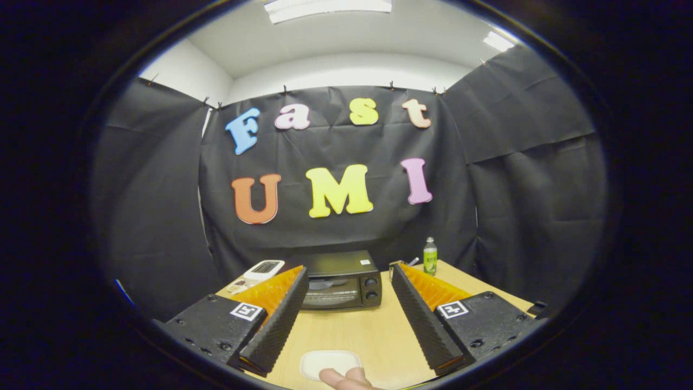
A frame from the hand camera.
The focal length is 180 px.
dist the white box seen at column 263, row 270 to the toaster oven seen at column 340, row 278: 33.7 centimeters
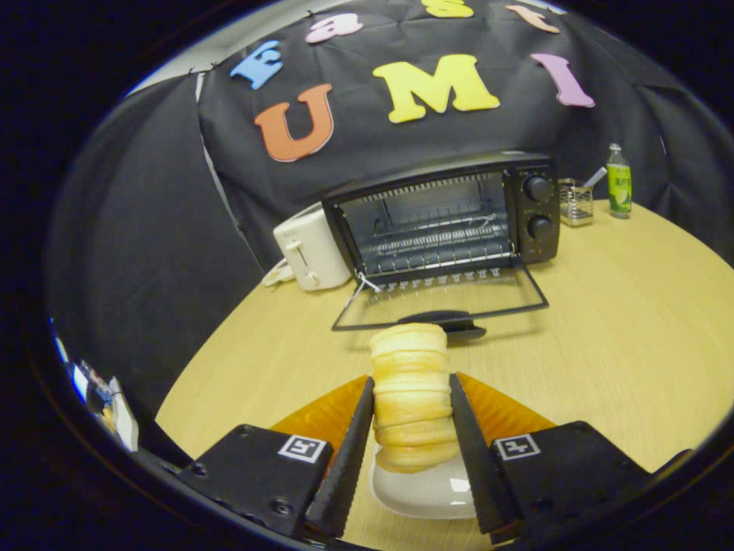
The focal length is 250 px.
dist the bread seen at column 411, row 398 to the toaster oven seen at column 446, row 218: 45.6 centimeters
